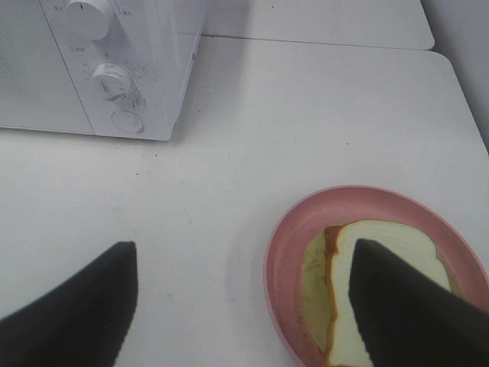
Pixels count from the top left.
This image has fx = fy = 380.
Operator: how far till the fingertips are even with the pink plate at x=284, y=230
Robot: 23.8 cm
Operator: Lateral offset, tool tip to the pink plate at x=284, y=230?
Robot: 4.6 cm right
